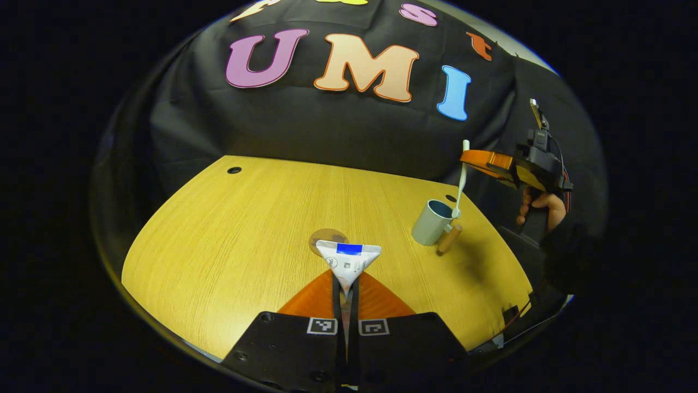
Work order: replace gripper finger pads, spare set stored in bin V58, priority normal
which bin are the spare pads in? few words Bin V58
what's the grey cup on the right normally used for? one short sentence A cup is normally used for holding drinks or small items.
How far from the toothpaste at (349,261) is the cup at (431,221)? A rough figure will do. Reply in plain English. I'd say 11 in.
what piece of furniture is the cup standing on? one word Table
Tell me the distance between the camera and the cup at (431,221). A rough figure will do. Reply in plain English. It's roughly 14 in from the lens.
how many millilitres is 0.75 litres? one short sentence 0.75 litres is 750 millilitres.
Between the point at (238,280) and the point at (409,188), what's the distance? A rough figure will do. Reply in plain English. Approximately 25 in.
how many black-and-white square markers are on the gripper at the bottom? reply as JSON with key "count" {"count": 2}
